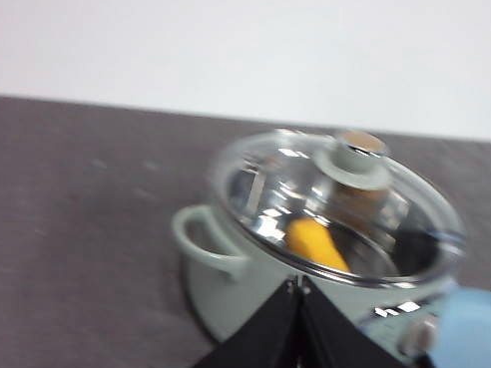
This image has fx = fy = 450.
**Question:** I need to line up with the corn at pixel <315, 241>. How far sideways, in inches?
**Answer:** About 0.7 in right, I think.

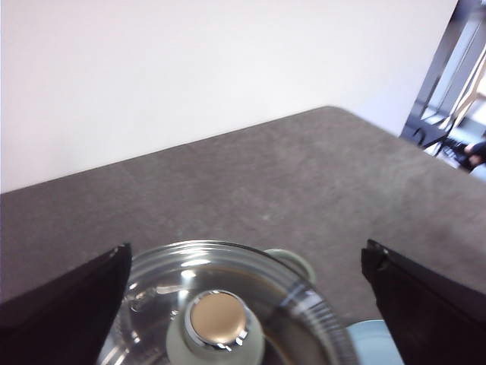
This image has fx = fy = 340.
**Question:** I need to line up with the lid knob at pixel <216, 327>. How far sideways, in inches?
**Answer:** About 0.9 in left, I think.

